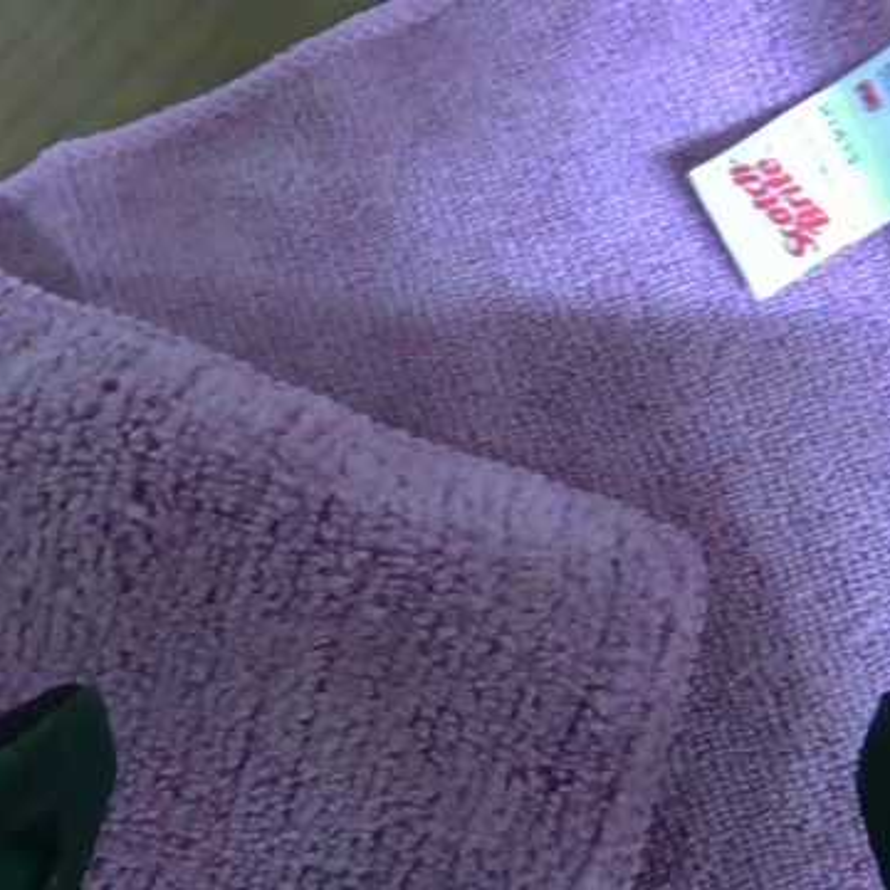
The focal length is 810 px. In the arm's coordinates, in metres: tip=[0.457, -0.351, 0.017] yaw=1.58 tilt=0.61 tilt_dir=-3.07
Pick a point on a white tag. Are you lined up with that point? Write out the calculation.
White tag: at (849, 161)
Spot straight below the gripper: (474, 716)
Offset right in the picture ≈ 0.055 m
Offset up in the picture ≈ 0.079 m
Picture right, in the arm's axes = (cos(yaw), sin(yaw)) = (cos(1.58), sin(1.58)) = (-0.009, 1.000)
Picture up, in the arm's axes = (-sin(yaw), cos(yaw)) = (-1.000, -0.009)
Move = offset right × picture right + offset up × picture up = 0.055 × (-0.009, 1.000) + 0.079 × (-1.000, -0.009) = (-0.079, 0.054) m
Target = tip + move = (0.457, -0.351) + (-0.079, 0.054) = (0.378, -0.297) m
Distance to move = √((-0.079)² + 0.054²) = 0.096 m
Lined up (within 0.02 m)? 0.096 ≥ 0.02, so no
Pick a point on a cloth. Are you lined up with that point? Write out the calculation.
Cloth: at (399, 223)
Spot straight below the gripper: (474, 716)
Offset right in the picture ≈ -0.013 m
Offset up in the picture ≈ 0.071 m
Picture right, in the arm's axes = (cos(yaw), sin(yaw)) = (cos(1.58), sin(1.58)) = (-0.009, 1.000)
Picture up, in the arm's axes = (-sin(yaw), cos(yaw)) = (-1.000, -0.009)
Move = offset right × picture right + offset up × picture up = -0.013 × (-0.009, 1.000) + 0.071 × (-1.000, -0.009) = (-0.071, -0.014) m
Target = tip + move = (0.457, -0.351) + (-0.071, -0.014) = (0.386, -0.365) m
Distance to move = √((-0.071)² + (-0.014)²) = 0.072 m
Lined up (within 0.02 m)? 0.072 ≥ 0.02, so no
